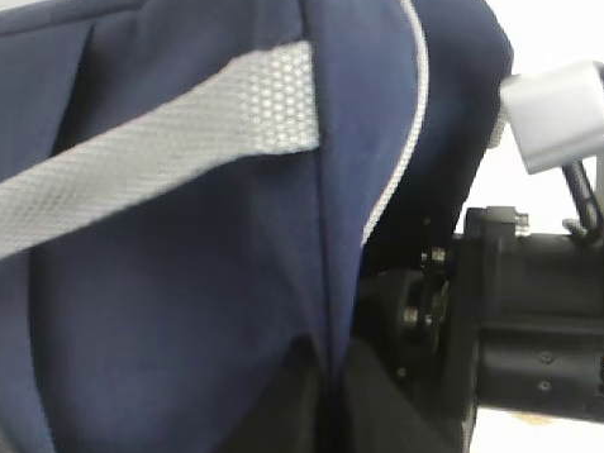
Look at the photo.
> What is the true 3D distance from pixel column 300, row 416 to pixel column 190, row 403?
Looks like 6.5 centimeters.
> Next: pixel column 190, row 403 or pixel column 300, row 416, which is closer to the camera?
Should be pixel column 300, row 416.
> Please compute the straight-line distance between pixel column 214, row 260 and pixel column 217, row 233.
Approximately 0.6 centimeters.
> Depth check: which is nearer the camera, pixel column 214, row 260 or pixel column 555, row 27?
Pixel column 214, row 260 is nearer the lens.
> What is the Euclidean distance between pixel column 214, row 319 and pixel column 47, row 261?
4.4 centimeters or so.
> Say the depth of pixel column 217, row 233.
Somewhere near 14.0 centimeters.
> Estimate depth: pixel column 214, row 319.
I'd estimate 14.2 centimeters.
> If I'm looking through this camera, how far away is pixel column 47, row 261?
Maybe 15.2 centimeters.
